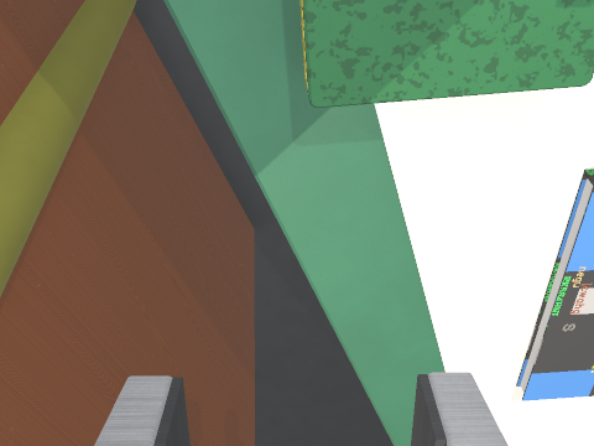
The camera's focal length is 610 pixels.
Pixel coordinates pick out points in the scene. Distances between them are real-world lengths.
[request] How far is pixel (306, 346) located from pixel (246, 227)? Roughly is fine.
[reply] 48 cm
[request] Taking pixel (27, 78) as the reference, how far behind it is pixel (246, 227) in depth? Roughly is fine.
[reply] 68 cm
[request] Tell me if pixel (306, 346) is nearer to the camera than 400 cm. True or false?
[reply] true
[request] I'd like to know how much farther pixel (155, 227) is than pixel (563, 316) from where the camera is. Roughly is fine.
[reply] 58 cm
[request] How far does pixel (207, 36) lie from the point of view of this shot? Roughly is fine.
[reply] 23 cm
[request] Is pixel (526, 444) nearer than 70 cm to the camera or not? True or false?
[reply] true
[request] Distance between pixel (207, 36) and pixel (526, 444) please
Roughly is fine.
[reply] 34 cm
